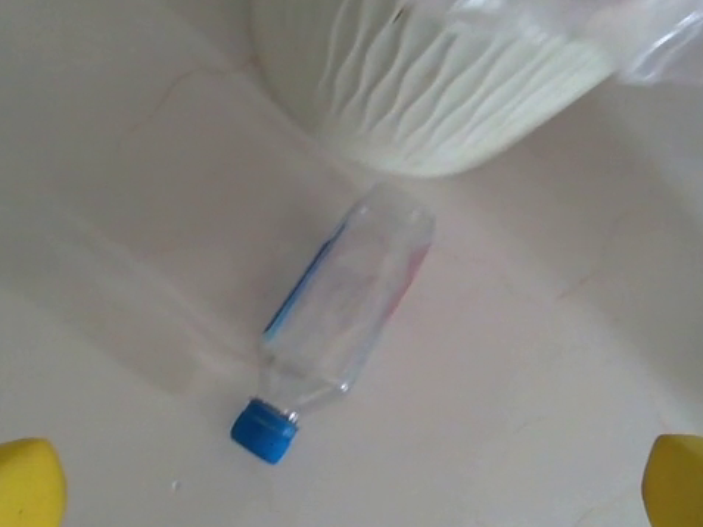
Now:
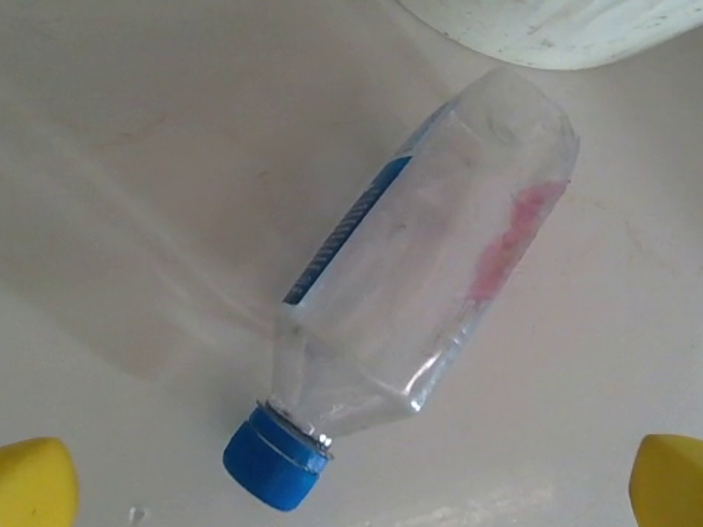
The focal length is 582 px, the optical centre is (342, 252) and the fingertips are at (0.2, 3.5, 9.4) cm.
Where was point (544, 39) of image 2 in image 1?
[416, 161]
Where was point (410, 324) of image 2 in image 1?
[342, 343]
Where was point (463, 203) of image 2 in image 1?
[370, 267]
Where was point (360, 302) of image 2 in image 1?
[309, 331]
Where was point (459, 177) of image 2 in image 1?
[365, 251]
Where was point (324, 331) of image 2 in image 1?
[288, 349]
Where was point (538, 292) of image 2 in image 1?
[440, 325]
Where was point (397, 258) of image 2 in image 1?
[330, 304]
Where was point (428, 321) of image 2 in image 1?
[353, 340]
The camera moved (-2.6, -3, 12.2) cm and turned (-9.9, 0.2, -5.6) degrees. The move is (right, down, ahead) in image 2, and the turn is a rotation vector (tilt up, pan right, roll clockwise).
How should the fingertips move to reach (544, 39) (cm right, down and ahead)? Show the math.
In image 1: (416, 161)
Lens distortion: small
With the camera's turn undone = (416, 161) rotated by (9.9, -0.2, 5.6) degrees = (431, 62)
Shift in x = 431 - 544 = -113 px
Pixels from centre = 431 - 342 = 89 px
Depth = (focal length * move right - pixels from centre * move ahead) / shift = (582 * (-2.6) - 89 * 12.2) / (-113) = (-1513.2 - 1085.8) / (-113) = -2599 / (-113) = 23.0 cm
Right of the camera = (x - centre x) * depth / focal length = (544 - 342) * 23.0 / 582 = 8.0 cm
Down from the camera = (y - centre y) * depth / focal length = (39 - 252) * 23.0 / 582 = -8.4 cm
From the fingertips = (right, down, depth) - fingertips = (8.0, -8.4, 23.0) - (0.2, 3.5, 9.4) = (7.8, -11.9, 13.6) cm
Between the fingers? no
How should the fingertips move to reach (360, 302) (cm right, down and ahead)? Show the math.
In image 1: (309, 331)
Lens distortion: small
With the camera's turn undone = (309, 331) rotated by (9.9, -0.2, 5.6) degrees = (305, 226)
Shift in y = 226 - 302 = -76 px
Pixels from centre = 226 - 252 = -26 px
Depth = (focal length * move down - pixels from centre * move ahead) / shift = (582 * (-3) - (-26) * 12.2) / (-76) = (-1746 - (-317.2)) / (-76) = -1428.8 / (-76) = 18.8 cm
Right of the camera = (x - centre x) * depth / focal length = (360 - 342) * 18.8 / 582 = 0.6 cm
Down from the camera = (y - centre y) * depth / focal length = (302 - 252) * 18.8 / 582 = 1.6 cm
From the fingertips = (right, down, depth) - fingertips = (0.6, 1.6, 18.8) - (0.2, 3.5, 9.4) = (0.4, -1.9, 9.4) cm
Between the fingers? no
